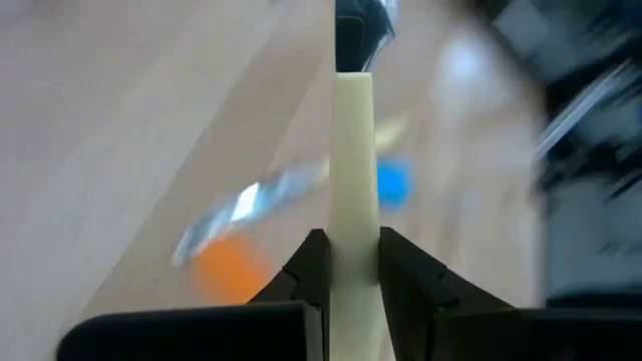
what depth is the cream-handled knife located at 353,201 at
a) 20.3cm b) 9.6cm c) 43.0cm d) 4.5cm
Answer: b
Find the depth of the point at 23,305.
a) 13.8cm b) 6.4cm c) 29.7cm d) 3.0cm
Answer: a
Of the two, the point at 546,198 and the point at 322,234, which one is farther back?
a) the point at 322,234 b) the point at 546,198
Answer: b
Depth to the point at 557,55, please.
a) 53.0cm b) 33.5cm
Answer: a
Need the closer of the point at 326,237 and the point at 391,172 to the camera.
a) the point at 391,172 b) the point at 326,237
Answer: b
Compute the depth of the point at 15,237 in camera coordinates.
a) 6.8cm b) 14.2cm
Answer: b
